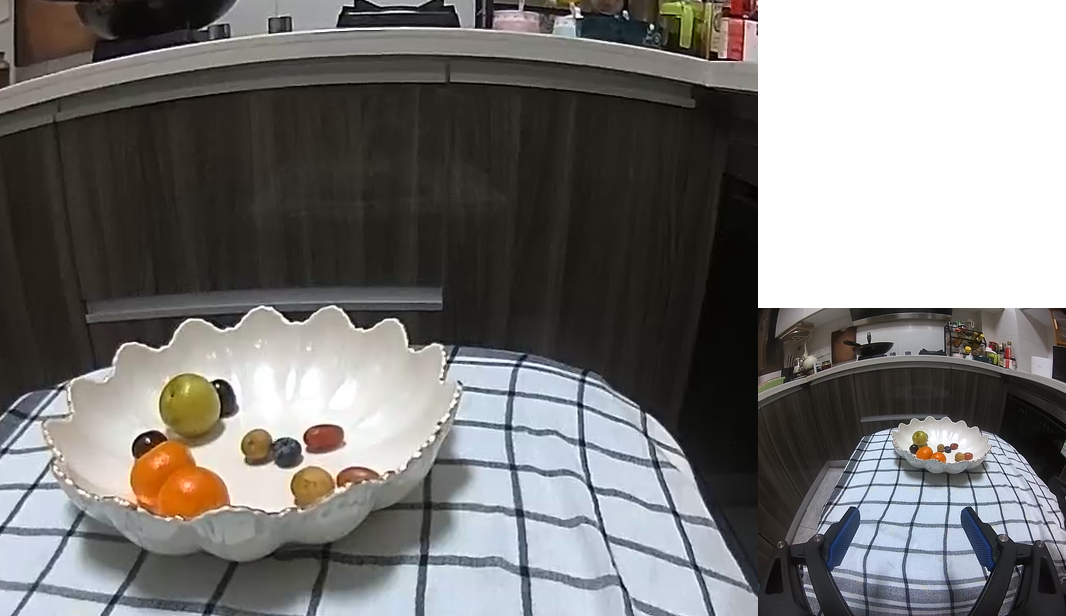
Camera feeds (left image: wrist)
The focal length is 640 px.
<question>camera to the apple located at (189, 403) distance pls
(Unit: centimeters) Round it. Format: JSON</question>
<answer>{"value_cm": 45}</answer>
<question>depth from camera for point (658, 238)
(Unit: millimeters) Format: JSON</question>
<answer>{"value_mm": 895}</answer>
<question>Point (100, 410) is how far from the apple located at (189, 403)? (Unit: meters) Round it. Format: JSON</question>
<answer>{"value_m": 0.07}</answer>
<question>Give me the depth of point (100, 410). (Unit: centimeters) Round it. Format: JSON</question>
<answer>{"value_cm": 45}</answer>
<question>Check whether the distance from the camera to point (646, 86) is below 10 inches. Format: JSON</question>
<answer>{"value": false}</answer>
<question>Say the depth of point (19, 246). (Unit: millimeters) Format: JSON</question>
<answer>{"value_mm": 946}</answer>
